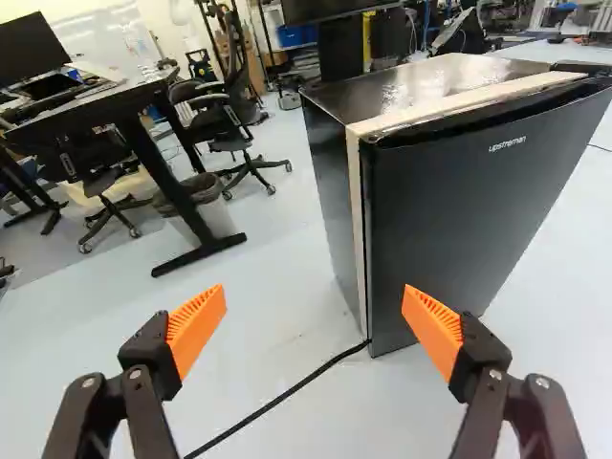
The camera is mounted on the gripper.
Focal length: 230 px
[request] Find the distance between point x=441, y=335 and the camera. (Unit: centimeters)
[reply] 12.9 centimeters
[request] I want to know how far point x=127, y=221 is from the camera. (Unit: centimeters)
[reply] 161.0 centimeters
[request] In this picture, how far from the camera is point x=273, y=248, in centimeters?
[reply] 125.6 centimeters
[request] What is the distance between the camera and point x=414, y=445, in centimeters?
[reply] 57.9 centimeters
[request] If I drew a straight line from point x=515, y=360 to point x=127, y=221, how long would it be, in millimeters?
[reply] 2226 millimeters
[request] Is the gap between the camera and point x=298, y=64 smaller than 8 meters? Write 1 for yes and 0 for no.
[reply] 1
